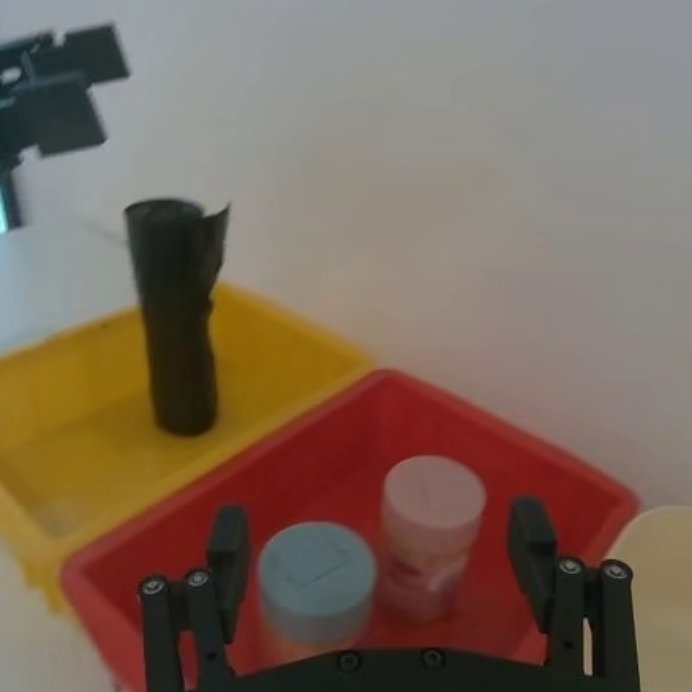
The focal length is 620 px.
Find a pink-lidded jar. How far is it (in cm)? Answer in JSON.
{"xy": [435, 496], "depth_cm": 31.0}
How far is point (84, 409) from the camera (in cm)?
46.2
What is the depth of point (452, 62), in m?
0.397
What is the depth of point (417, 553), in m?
0.305
